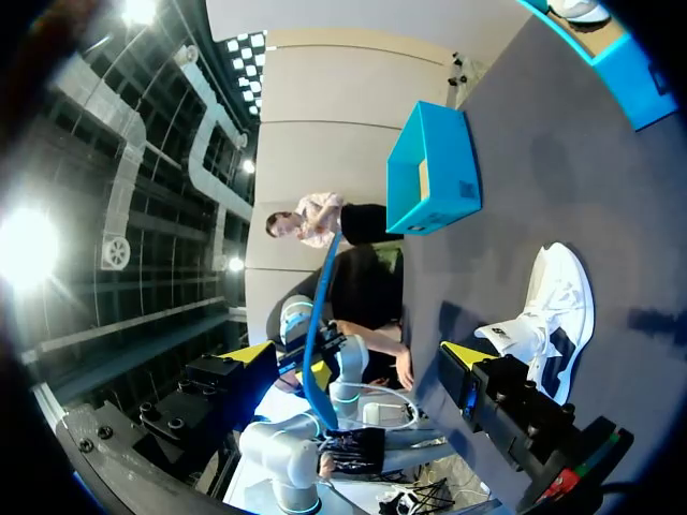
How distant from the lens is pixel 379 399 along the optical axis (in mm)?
1720

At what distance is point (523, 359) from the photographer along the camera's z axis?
18.3 centimetres

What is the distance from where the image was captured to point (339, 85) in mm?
1581

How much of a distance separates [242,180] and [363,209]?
5.063 meters

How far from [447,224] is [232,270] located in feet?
19.151

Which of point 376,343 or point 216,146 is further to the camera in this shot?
point 216,146

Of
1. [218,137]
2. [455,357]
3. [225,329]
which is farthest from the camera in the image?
[225,329]

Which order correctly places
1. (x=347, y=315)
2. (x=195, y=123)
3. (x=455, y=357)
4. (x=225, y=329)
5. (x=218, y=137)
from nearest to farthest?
1. (x=455, y=357)
2. (x=347, y=315)
3. (x=195, y=123)
4. (x=218, y=137)
5. (x=225, y=329)

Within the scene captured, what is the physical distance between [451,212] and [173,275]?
17.167ft

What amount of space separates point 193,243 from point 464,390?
5788mm

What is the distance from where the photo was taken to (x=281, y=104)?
164.8 centimetres

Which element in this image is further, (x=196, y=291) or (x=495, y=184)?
(x=196, y=291)

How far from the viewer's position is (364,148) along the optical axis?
1.916m

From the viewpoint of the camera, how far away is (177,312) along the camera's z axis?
12.504ft

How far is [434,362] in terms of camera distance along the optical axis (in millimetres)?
666

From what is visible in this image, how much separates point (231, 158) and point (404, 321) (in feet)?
19.482

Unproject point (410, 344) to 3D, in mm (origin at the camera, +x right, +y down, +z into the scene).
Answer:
(220, 343, 896)

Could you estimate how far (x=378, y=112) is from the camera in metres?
1.790

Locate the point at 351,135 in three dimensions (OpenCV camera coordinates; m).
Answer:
(-0.066, -1.202, 1.876)

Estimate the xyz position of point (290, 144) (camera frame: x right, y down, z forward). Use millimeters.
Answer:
(-638, -1120, 1835)

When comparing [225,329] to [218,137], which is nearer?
[218,137]

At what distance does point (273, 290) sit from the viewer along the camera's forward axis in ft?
6.392

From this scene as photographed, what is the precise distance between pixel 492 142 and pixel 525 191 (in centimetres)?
16.1
